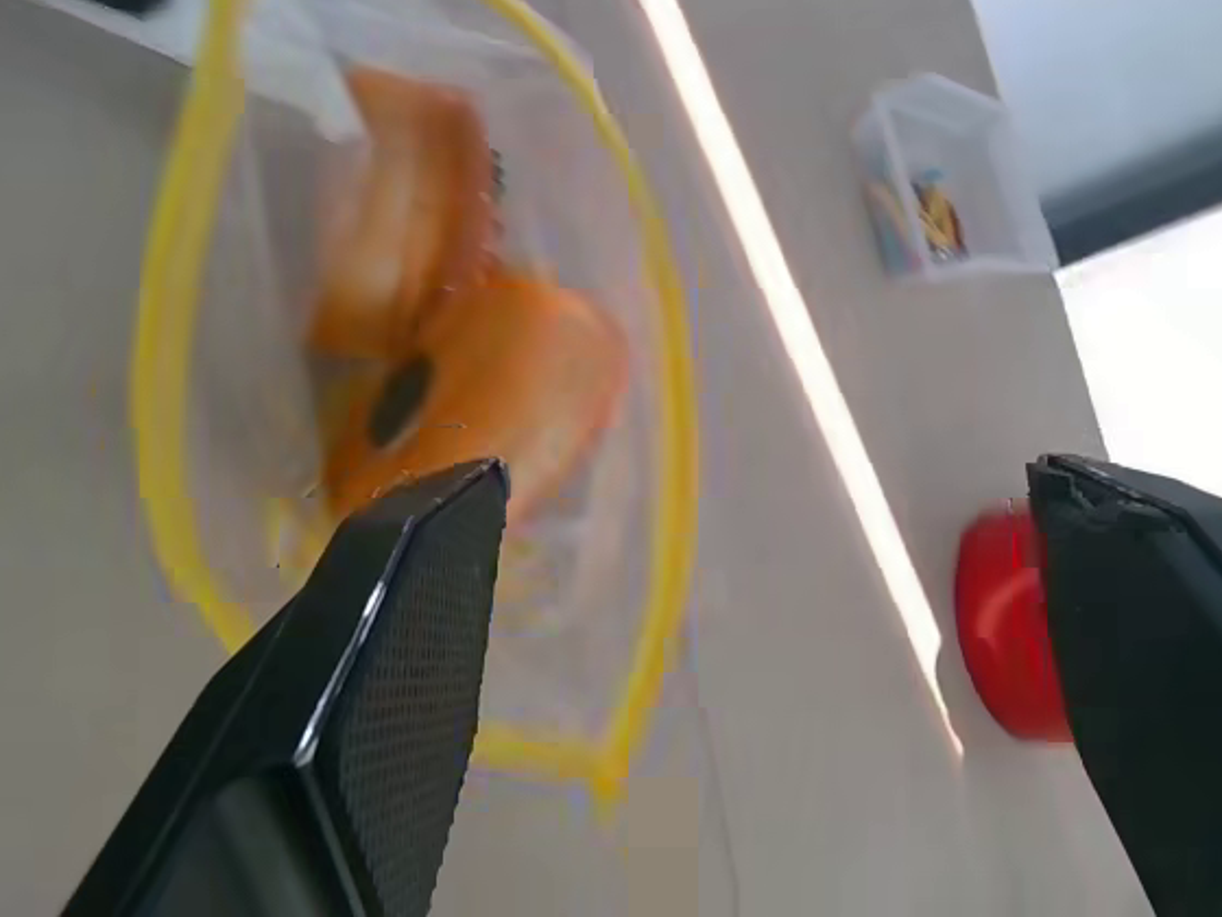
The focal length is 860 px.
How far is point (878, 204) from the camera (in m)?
0.443
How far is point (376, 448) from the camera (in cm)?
21.3
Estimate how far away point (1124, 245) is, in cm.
82.2
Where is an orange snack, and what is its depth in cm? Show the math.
Position in the image: (420, 228)
Edges: (391, 355), (433, 85)
Span in pixels = √((433 - 391)² + (355 - 85)²) = 273 px
True span ≈ 7.3 cm
Distance = focal length × true span / span in pixels = 860 × 7.3 / 273 = 23.0 cm
